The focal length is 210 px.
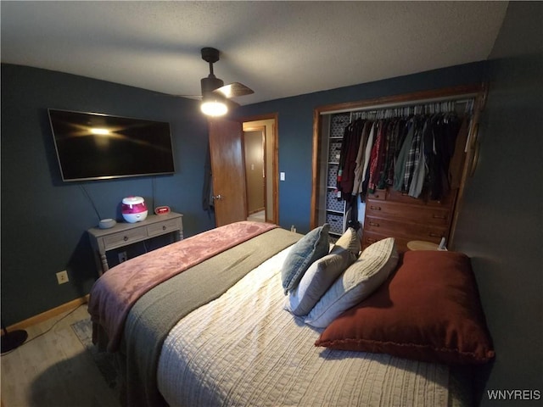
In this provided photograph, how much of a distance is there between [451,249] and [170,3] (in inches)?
108

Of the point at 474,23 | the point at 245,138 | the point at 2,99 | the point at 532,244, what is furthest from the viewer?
the point at 245,138

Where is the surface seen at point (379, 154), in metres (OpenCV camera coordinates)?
(1.20, -0.54, 2.35)

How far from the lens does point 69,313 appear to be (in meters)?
2.04

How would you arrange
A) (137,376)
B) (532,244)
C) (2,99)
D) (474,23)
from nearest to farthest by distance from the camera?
(532,244) → (137,376) → (474,23) → (2,99)

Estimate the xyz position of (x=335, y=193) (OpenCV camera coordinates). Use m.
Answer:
(0.91, -0.14, 2.98)

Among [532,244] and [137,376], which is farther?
[137,376]

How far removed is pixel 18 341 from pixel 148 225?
1.27m

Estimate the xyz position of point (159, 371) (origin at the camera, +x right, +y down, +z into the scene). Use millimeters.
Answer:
(-483, 729, 912)

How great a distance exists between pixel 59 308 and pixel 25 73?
6.85ft

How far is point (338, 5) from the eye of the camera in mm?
1097

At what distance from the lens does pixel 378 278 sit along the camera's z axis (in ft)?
3.00

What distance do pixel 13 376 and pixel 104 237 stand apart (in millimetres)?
1029

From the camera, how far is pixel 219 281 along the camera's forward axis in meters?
1.26

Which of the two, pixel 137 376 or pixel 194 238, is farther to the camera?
pixel 194 238

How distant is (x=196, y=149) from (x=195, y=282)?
2249mm

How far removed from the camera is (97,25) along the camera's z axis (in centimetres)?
123

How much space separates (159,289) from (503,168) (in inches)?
64.5

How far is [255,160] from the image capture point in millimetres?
5020

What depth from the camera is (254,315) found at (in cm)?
103

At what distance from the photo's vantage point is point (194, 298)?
43.9 inches

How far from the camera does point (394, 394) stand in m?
0.64

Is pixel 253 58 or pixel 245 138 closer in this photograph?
pixel 253 58
